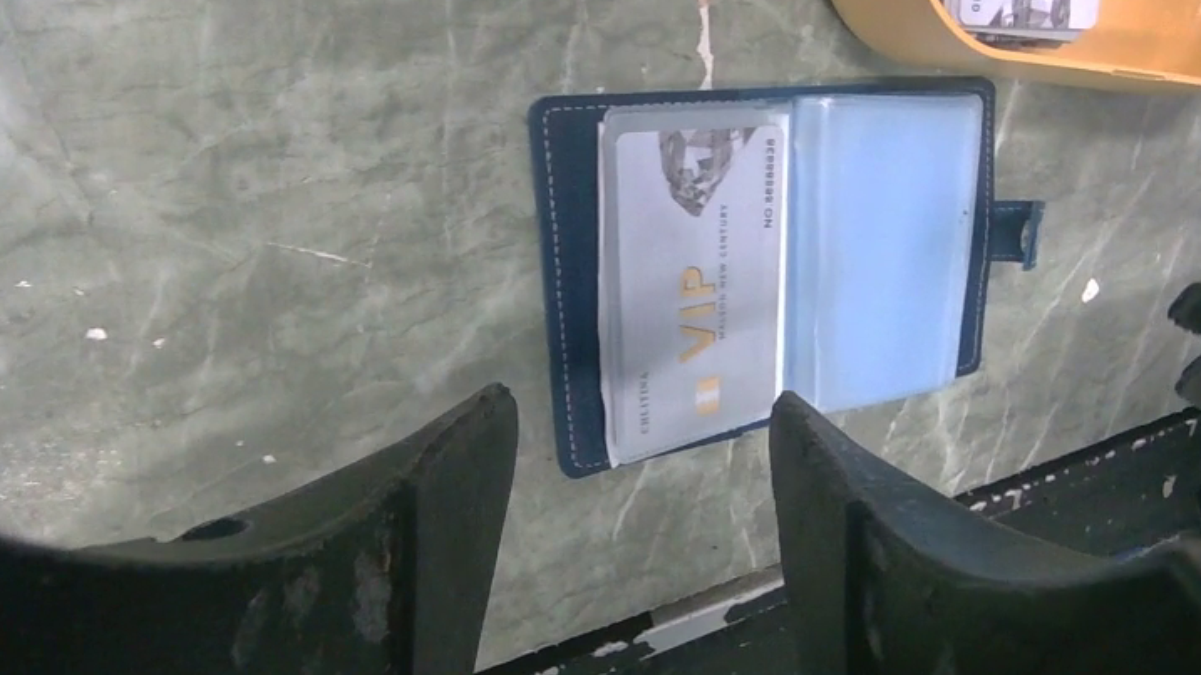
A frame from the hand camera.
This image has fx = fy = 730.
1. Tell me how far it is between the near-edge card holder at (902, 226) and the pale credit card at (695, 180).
74 mm.
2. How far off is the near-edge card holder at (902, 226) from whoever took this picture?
224 mm.
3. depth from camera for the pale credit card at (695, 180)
189 mm.
